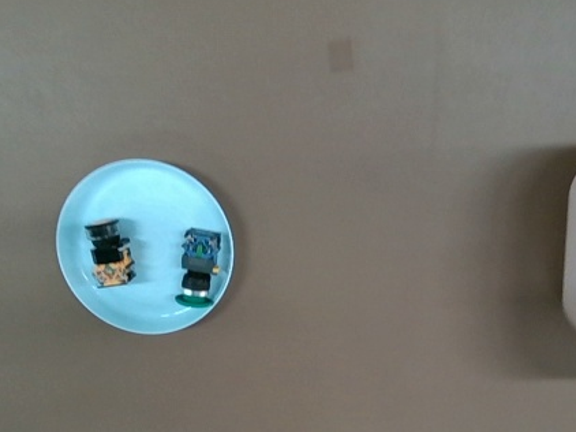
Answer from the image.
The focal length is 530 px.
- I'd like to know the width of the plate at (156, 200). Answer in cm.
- Close to 18.6 cm.
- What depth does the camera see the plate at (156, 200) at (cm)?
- I'd estimate 55.1 cm.
